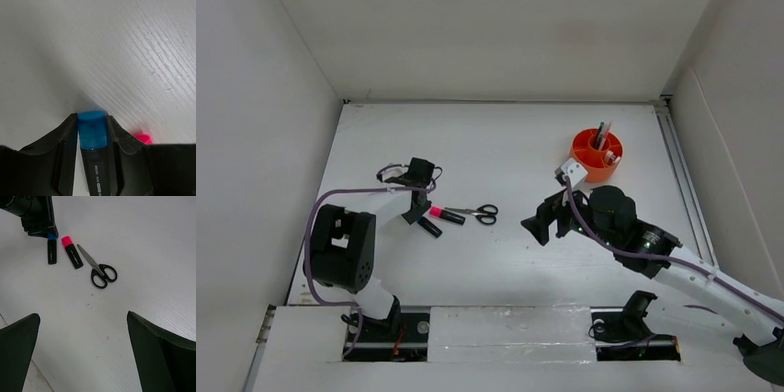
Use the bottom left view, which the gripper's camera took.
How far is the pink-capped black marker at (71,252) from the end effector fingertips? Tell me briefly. 314 millimeters in a straight line.
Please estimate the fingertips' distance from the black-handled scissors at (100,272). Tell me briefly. Around 271 millimeters to the black-handled scissors at (100,272).
